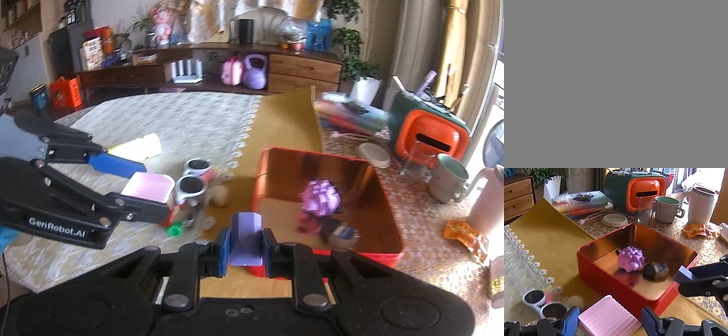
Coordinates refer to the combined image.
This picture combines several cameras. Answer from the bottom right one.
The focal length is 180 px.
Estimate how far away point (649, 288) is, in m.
0.346
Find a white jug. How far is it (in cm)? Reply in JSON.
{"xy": [701, 204], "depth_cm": 51.0}
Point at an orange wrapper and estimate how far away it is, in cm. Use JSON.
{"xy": [698, 231], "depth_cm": 51.1}
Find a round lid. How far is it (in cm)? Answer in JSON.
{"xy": [614, 220], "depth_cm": 55.8}
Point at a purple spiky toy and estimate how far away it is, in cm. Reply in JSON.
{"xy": [631, 259], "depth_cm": 34.2}
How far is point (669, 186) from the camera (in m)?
2.091
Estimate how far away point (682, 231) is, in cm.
54.2
